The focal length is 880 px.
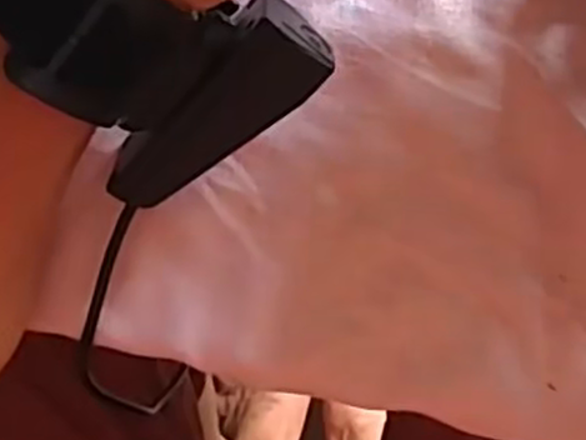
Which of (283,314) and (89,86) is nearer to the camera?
(89,86)

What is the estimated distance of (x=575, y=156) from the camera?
10.96 inches

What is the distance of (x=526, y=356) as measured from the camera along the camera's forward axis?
289 mm

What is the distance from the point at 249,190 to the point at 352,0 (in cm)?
6.9

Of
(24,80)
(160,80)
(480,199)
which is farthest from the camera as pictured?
(480,199)

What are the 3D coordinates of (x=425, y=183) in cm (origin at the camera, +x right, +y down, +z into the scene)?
(4.3, -1.2, 28.5)

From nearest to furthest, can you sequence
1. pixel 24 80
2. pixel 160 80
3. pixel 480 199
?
pixel 24 80, pixel 160 80, pixel 480 199

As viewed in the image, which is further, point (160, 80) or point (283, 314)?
point (283, 314)

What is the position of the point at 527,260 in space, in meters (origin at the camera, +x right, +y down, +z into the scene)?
(0.077, 0.013, 0.284)

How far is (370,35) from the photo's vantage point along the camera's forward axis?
27.7cm

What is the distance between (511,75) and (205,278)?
0.12 meters

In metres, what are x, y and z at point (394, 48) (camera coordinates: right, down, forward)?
(0.032, -0.055, 0.278)

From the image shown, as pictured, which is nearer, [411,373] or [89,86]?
[89,86]

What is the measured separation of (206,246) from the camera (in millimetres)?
292

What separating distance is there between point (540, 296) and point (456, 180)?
47 millimetres

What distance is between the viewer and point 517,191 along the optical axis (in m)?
0.28

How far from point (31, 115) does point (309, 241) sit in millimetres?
103

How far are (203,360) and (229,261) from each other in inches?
1.34

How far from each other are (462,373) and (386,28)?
0.379ft

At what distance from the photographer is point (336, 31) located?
0.28 meters

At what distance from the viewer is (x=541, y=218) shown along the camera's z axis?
283mm

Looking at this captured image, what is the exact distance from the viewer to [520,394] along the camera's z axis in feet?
0.96

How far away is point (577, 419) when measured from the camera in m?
0.29
